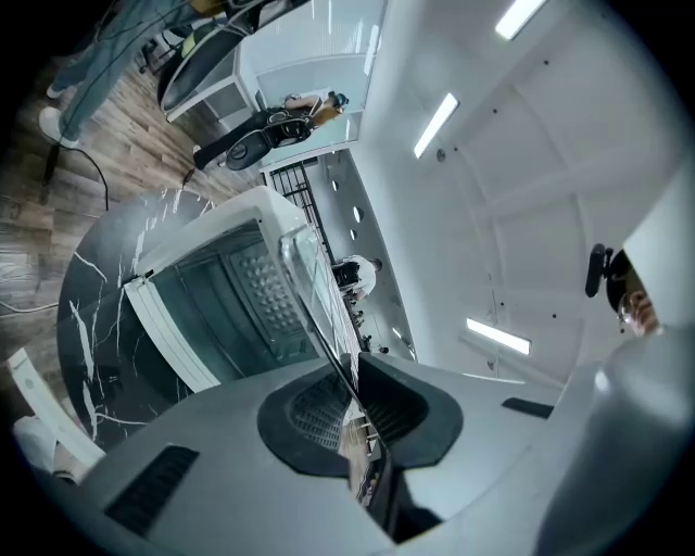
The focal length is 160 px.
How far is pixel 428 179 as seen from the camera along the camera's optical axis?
2.99 m

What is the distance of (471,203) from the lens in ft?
8.10

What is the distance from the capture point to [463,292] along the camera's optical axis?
10.717ft

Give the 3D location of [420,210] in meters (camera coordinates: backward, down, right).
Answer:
(-3.301, -1.423, 1.521)

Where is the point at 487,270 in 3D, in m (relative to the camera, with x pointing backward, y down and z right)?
(-2.548, -0.075, 2.526)

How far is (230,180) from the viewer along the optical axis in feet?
5.64

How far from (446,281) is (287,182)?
4.30m

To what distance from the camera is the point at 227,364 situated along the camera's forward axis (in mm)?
256

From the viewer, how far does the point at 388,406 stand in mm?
74

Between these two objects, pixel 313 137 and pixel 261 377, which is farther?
pixel 313 137

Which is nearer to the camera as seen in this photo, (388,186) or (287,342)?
(287,342)

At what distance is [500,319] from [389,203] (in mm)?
3300

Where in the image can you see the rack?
(320, 325)

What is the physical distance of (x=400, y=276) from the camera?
343.8cm

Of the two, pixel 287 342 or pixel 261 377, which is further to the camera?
pixel 287 342

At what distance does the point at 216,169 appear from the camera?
1.41 metres

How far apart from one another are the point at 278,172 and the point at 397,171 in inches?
107.07

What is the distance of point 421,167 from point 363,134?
1.46 m
